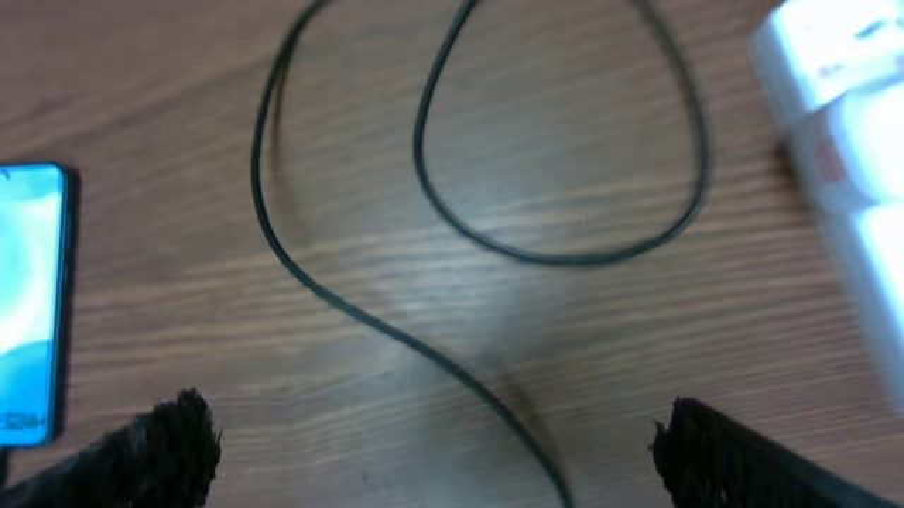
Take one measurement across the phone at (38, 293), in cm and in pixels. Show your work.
Actual span ≈ 15.6 cm
Edges: (38, 164), (38, 445)
Apparent span = 445 − 164 = 281 px
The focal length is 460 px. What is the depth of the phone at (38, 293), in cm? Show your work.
Depth = focal length × actual span / apparent span = 460 × 15.6 / 281 = 25.5 cm
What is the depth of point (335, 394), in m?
0.241
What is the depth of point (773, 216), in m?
0.228
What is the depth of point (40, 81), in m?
0.277
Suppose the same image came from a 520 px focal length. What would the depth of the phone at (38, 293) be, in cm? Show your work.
Depth = focal length × actual span / apparent span = 520 × 15.6 / 281 = 28.9 cm
